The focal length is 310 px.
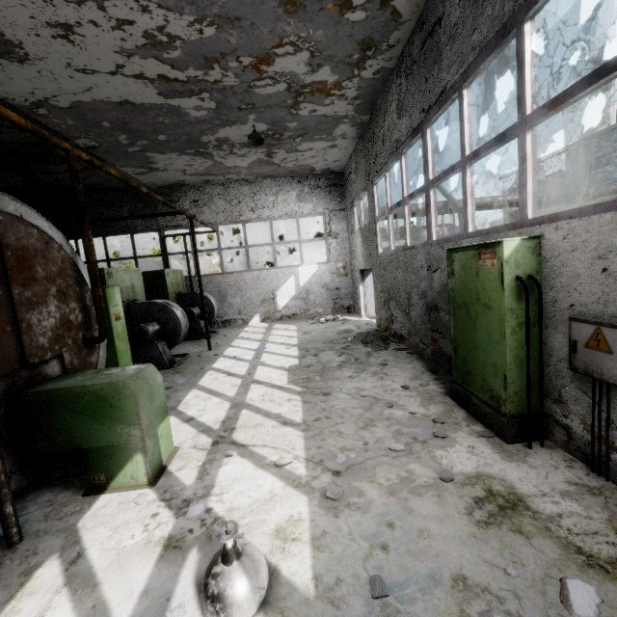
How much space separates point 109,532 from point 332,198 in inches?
572

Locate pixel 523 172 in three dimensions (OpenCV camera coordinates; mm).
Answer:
(2631, -1666, 3768)

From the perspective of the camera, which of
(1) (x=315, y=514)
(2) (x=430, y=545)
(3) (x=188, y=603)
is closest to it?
(3) (x=188, y=603)

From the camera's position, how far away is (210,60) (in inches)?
254

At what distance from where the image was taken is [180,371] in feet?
27.6

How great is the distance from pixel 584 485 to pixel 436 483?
1386 millimetres

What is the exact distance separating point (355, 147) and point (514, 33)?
8631 mm

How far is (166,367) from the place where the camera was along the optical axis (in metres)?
8.78

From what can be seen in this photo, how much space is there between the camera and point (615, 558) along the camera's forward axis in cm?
231

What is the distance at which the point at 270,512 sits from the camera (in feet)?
10.2

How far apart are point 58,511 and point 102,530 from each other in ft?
2.63

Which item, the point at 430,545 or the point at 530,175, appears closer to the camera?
the point at 430,545

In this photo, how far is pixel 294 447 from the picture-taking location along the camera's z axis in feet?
13.8

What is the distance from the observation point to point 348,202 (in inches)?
562

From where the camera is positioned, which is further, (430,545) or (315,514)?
(315,514)

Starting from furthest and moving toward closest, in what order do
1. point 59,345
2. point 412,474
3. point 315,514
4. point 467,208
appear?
point 467,208 > point 59,345 > point 412,474 > point 315,514

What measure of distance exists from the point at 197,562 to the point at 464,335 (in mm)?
4185

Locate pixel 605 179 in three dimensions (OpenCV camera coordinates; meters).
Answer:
(24.60, -10.64, 25.52)

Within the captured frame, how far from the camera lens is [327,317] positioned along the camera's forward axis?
14977 mm

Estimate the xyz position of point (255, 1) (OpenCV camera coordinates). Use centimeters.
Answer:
(-88, -515, 518)

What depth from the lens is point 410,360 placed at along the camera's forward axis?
24.2ft

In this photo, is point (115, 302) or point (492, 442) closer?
point (492, 442)

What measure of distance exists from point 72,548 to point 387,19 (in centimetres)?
908
